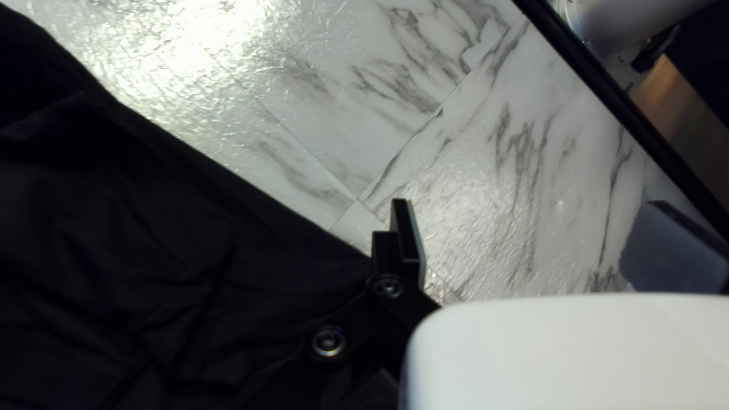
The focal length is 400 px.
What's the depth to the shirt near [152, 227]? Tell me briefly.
Measured from the camera, the shirt near [152, 227] is 26.8 cm away.
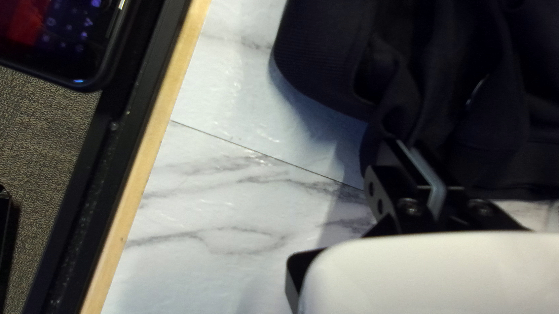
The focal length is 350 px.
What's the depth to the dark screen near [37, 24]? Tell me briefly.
Measured from the camera, the dark screen near [37, 24] is 12.4 cm away.
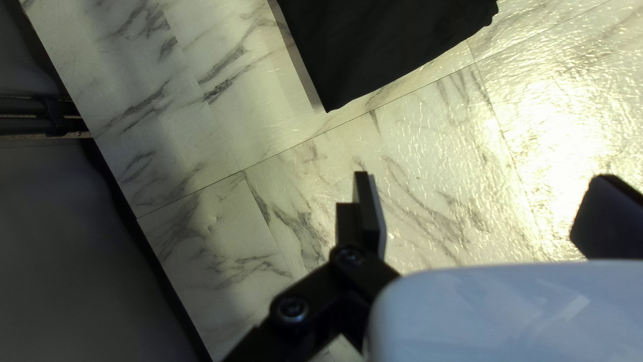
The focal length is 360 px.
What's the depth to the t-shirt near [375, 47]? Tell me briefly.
Measured from the camera, the t-shirt near [375, 47] is 39.9 cm away.
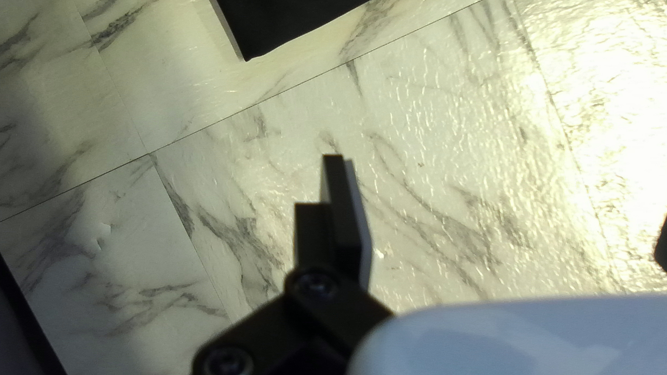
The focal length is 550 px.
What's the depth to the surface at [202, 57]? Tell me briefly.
Measured from the camera, the surface at [202, 57] is 43.6 cm away.
